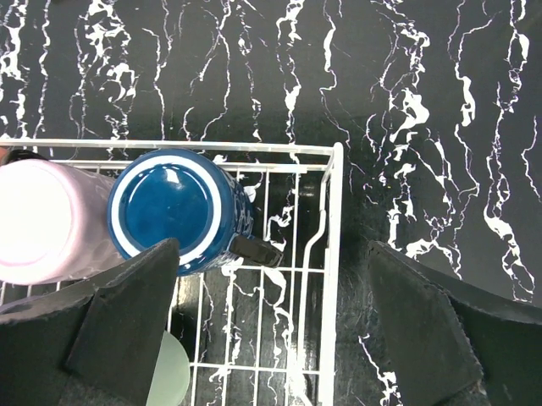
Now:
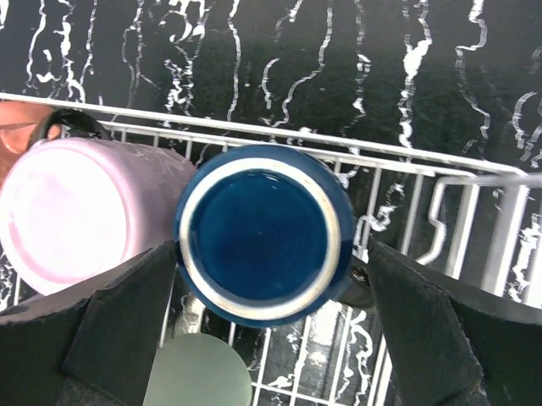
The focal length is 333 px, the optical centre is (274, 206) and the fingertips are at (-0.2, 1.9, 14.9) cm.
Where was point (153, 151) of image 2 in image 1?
[95, 174]
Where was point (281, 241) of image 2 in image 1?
[184, 211]
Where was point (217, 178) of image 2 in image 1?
[136, 173]
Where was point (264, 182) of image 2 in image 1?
[169, 172]
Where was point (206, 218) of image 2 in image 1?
[130, 203]
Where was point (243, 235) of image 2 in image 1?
[158, 210]
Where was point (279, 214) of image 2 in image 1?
[180, 192]
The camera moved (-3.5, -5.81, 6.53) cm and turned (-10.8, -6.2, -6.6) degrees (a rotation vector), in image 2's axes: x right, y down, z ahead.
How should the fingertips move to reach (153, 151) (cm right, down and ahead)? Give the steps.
In image 1: (95, 174)
Lens distortion: small
Corrected for the turn = (95, 174) rotated by (10.8, 6.2, 6.6) degrees = (141, 94)
Shift in y = 94 − 151 = -57 px
Pixels from centre = 94 − 206 = -112 px
Depth = (focal length × move down − pixels from centre × move ahead) ÷ shift = (333 × (-5.81) − (-112) × 6.53) ÷ (-57) = (-1934.73 − (-731.36)) ÷ (-57) = -1203.37 ÷ (-57) = 21.1 cm
Right of the camera = (x − centre x) × depth ÷ focal length = (153 − 274) × 21.1 ÷ 333 = -7.7 cm
Down from the camera = (y − centre y) × depth ÷ focal length = (151 − 206) × 21.1 ÷ 333 = -3.5 cm
From the fingertips = (right, down, depth) − fingertips = (-7.7, -3.5, 21.1) − (-0.2, 1.9, 14.9) = (-7.5, -5.4, 6.2) cm
Would the fingertips close on that exact spot? no
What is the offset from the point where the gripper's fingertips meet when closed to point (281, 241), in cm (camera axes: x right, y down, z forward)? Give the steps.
In image 1: (184, 211)
Lens distortion: small
Corrected for the turn = (184, 211) rotated by (10.8, 6.2, 6.6) degrees = (224, 140)
Shift in y = 140 − 241 = -101 px
Pixels from centre = 140 − 206 = -66 px
Depth = (focal length × move down − pixels from centre × move ahead) ÷ shift = (333 × (-5.81) − (-66) × 6.53) ÷ (-101) = (-1934.73 − (-430.98)) ÷ (-101) = -1503.75 ÷ (-101) = 14.9 cm
Right of the camera = (x − centre x) × depth ÷ focal length = (281 − 274) × 14.9 ÷ 333 = 0.3 cm
Down from the camera = (y − centre y) × depth ÷ focal length = (241 − 206) × 14.9 ÷ 333 = 1.6 cm
From the fingertips = (right, down, depth) − fingertips = (0.3, 1.6, 14.9) − (-0.2, 1.9, 14.9) = (0.5, -0.3, 0.0) cm
Would the fingertips close on that exact spot? yes
